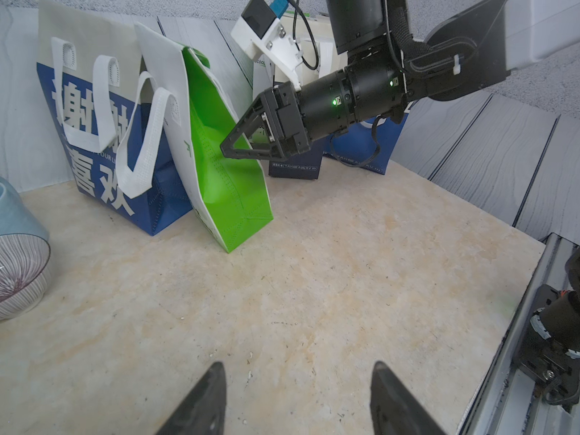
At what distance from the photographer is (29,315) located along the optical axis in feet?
0.93

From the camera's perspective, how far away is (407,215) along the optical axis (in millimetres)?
543

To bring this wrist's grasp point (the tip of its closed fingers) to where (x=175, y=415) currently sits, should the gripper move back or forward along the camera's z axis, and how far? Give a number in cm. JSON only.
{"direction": "back", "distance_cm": 2.9}

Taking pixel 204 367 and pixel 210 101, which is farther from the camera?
pixel 210 101

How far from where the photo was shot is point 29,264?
0.29 meters

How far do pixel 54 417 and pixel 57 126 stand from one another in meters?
0.37

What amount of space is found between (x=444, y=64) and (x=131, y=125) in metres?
0.35

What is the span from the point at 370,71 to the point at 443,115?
537 mm

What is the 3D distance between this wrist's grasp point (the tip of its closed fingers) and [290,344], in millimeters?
234

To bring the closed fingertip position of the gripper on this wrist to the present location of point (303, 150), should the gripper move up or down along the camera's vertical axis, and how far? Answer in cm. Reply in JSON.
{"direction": "up", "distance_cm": 12.1}

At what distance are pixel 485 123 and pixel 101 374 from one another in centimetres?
84.1

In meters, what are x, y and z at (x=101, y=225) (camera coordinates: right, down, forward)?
(-0.309, 0.013, 0.398)

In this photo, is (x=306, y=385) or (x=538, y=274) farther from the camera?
(x=538, y=274)

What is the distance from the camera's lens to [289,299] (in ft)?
1.15

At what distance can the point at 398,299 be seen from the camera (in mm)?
382

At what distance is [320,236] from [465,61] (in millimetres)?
304

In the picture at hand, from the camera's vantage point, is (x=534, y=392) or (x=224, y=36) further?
(x=224, y=36)

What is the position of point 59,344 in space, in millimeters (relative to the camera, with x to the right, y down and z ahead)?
(-258, 134, 266)

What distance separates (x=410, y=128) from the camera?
0.73 metres

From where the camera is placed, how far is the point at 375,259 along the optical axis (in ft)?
1.43

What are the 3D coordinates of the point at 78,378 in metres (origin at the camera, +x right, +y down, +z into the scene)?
(-0.221, 0.158, 0.248)

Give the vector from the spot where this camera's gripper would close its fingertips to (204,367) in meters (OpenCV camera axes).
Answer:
(-0.097, 0.106, 0.179)

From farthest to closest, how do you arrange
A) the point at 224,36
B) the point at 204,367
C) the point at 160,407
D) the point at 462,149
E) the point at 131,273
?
the point at 462,149, the point at 224,36, the point at 131,273, the point at 204,367, the point at 160,407

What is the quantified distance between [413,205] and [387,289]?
0.26 meters

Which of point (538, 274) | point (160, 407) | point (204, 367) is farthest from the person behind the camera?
point (538, 274)

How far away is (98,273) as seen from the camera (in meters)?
0.34

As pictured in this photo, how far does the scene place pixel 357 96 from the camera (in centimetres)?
25.3
